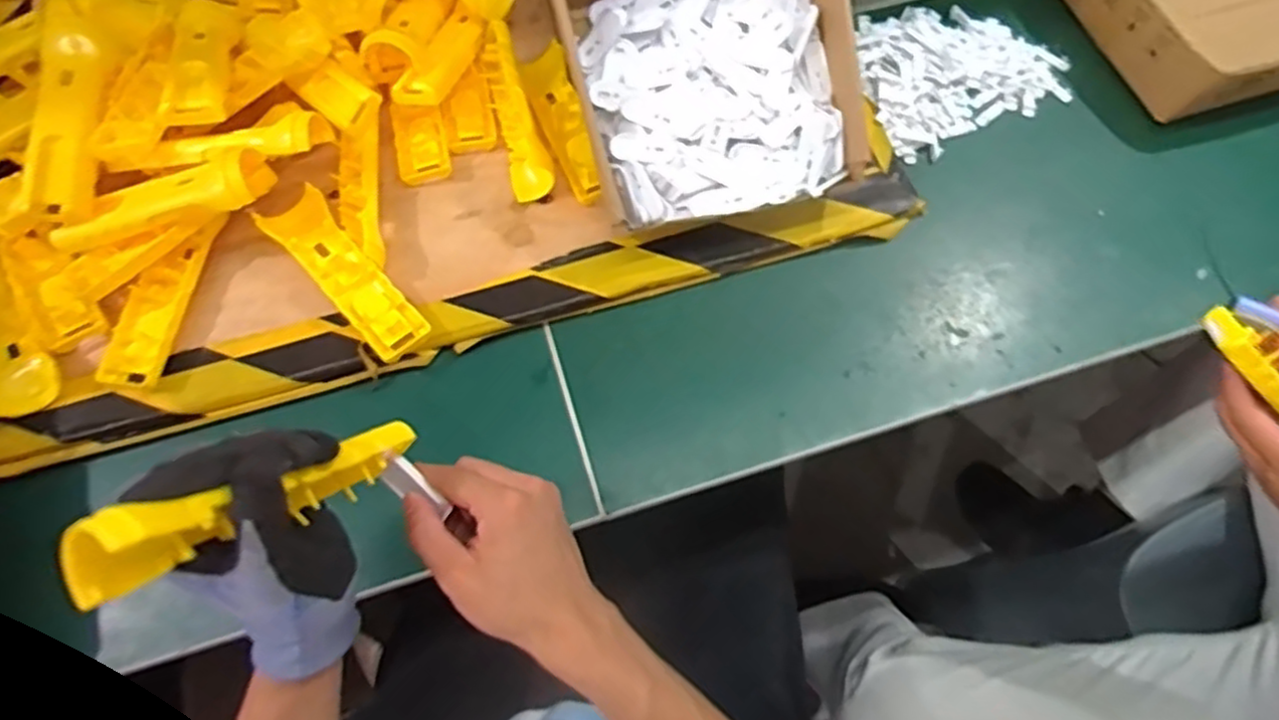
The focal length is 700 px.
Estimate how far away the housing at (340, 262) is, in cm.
55.2
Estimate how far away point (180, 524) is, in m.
0.341
